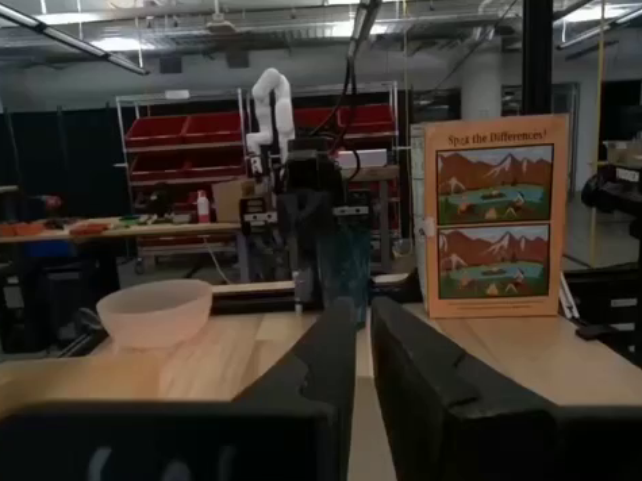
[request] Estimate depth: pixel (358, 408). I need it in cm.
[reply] approx. 45.0 cm
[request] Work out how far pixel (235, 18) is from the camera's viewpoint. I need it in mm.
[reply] approx. 4470 mm
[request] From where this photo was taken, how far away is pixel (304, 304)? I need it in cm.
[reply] approx. 74.2 cm
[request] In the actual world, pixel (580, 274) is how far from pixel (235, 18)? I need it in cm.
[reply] approx. 456.8 cm
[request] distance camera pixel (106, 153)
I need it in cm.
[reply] approx. 399.1 cm
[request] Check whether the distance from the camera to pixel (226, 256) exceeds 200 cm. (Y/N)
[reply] Y
